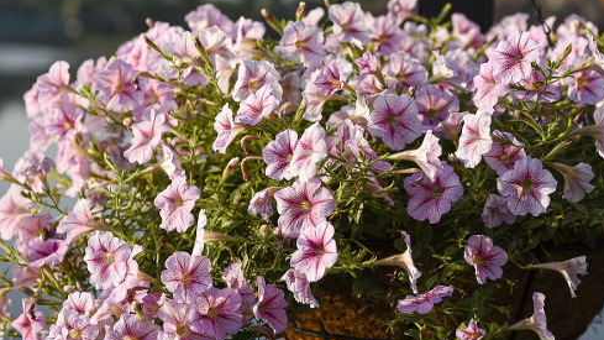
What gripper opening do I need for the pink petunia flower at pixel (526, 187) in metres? Approximately 0.05 metres.
